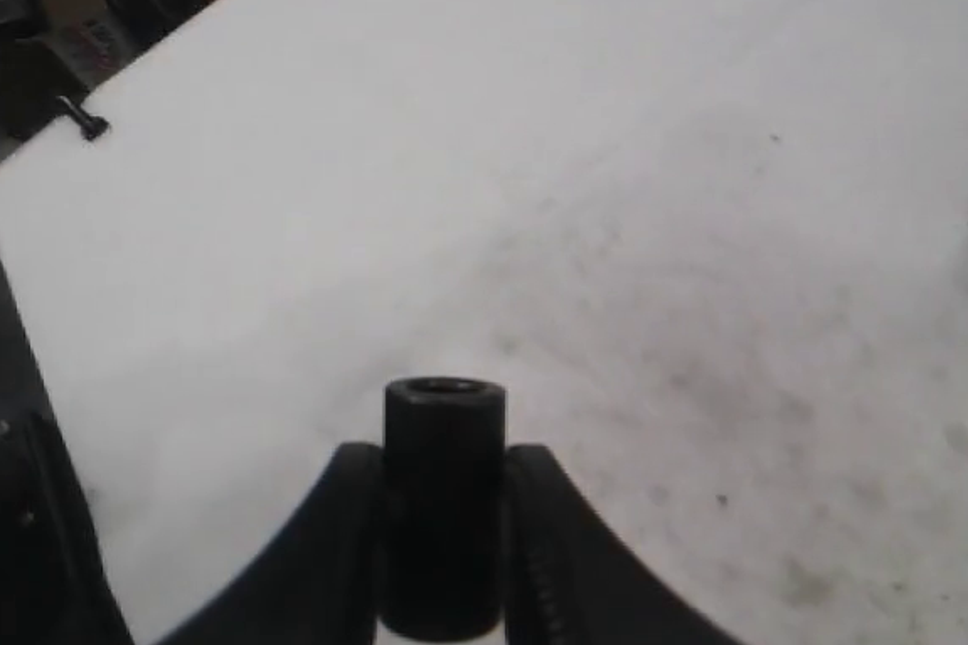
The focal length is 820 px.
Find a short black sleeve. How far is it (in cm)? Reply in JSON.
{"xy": [443, 472], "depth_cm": 10.7}
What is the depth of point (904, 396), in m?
0.343
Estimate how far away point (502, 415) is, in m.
0.114
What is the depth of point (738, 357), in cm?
37.7
